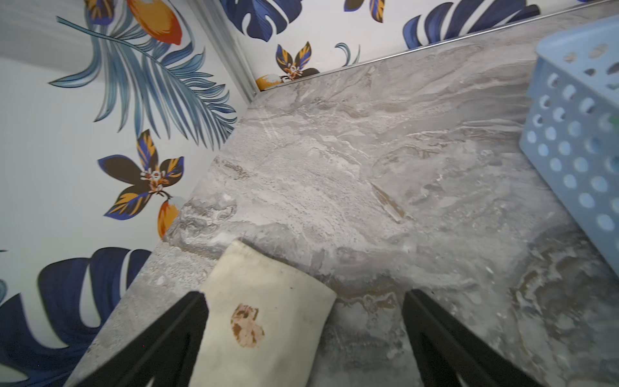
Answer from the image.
Next target the cream cloth pouch at [264, 322]: what gripper-frame move gets the fingertips there in mm? Leave out the unit. Positive means right and down and forward. -> (-32, 78, 42)
